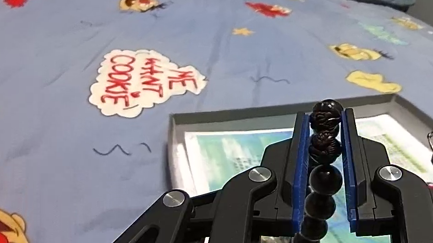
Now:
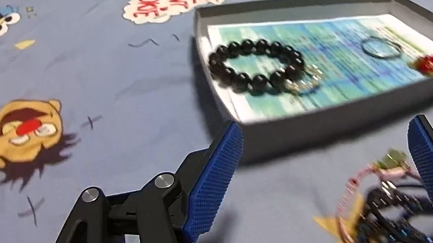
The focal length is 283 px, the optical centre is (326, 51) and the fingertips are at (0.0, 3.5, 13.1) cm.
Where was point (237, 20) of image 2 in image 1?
[218, 127]
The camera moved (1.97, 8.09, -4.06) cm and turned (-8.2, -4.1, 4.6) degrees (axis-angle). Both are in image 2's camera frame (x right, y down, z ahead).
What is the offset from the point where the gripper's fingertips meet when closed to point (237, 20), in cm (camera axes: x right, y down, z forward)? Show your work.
Same point in image 1: (218, 127)
Lens distortion: too large to triangulate
Estimated depth ≈ 30.9 cm
Right of the camera ≈ -10.2 cm
Down from the camera ≈ -3.5 cm
From the fingertips = (right, down, depth) - fingertips = (-10.2, -3.5, 30.9) - (0.0, 3.5, 13.1) = (-10.2, -7.0, 17.8) cm
Is that point where the fingertips would close? no
